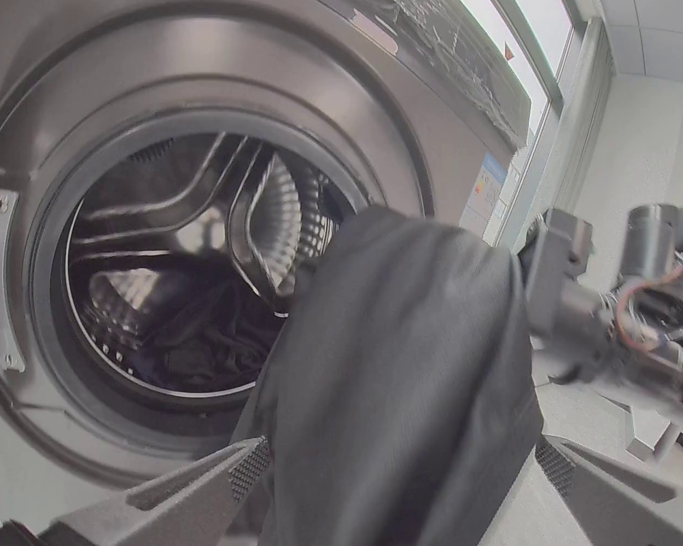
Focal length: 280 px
[request] Tell me by how much point [196, 167] is farther from the camera than point [376, 69]. [cm]
[reply] 21.0
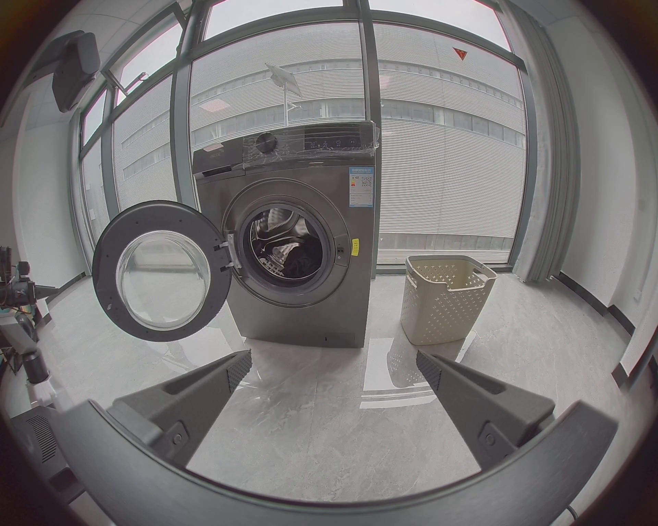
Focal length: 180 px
[request] Tell me by how much point [400, 199] is farther from the camera than point [362, 312]. [cm]
[reply] 52.4
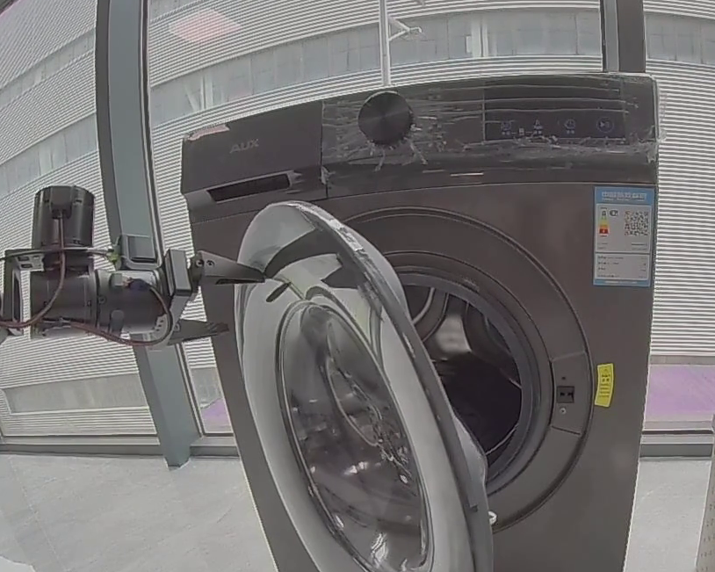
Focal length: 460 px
[request] Tell me by how much point [704, 387] is farther from the camera than point [401, 228]. [cm]
[reply] 51.8
